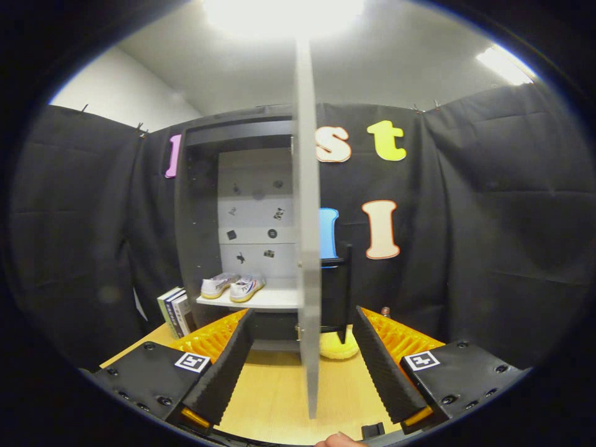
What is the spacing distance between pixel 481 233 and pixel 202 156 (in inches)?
44.19

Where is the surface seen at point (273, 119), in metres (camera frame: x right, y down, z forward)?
(-0.078, -0.365, 0.545)

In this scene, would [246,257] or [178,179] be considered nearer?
[178,179]

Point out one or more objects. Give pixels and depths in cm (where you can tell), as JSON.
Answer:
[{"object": "wooden table", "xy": [277, 397]}, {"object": "white shelf", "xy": [270, 301], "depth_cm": 57.0}, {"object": "dark shoe cabinet", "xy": [197, 205], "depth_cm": 63.2}, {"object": "black stand", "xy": [347, 292]}]

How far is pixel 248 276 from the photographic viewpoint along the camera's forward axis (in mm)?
793

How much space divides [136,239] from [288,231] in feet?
2.97

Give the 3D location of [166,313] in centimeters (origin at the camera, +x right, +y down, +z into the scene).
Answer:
(-52.5, 39.5, 59.7)

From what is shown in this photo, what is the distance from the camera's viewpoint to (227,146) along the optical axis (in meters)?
0.65

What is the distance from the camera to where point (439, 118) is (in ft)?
2.26

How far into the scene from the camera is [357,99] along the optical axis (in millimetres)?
1034

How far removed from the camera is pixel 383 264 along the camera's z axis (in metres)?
0.84

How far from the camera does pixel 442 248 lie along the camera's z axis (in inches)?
29.30

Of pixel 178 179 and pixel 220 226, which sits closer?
pixel 178 179

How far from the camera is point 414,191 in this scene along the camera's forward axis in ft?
2.69

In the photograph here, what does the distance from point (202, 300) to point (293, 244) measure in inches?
16.67

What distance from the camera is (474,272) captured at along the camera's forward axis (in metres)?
0.57

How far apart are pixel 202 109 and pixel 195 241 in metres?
1.36
